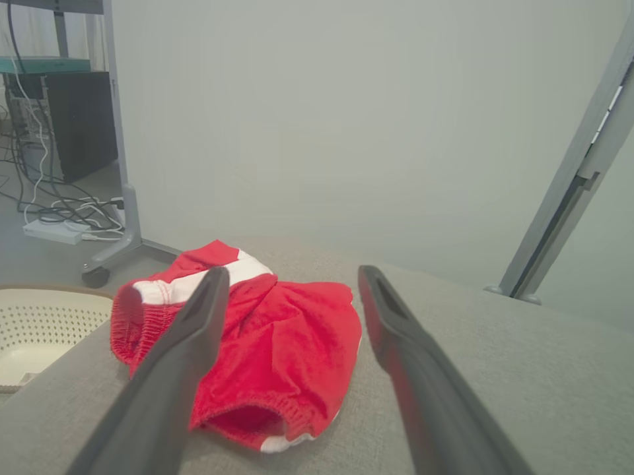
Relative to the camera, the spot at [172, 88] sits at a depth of 72 cm.
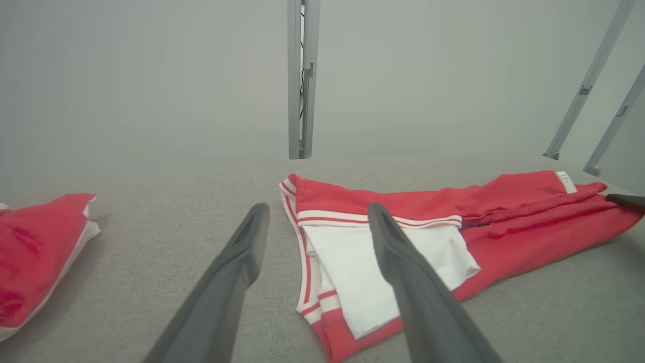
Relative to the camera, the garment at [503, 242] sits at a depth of 24 cm.
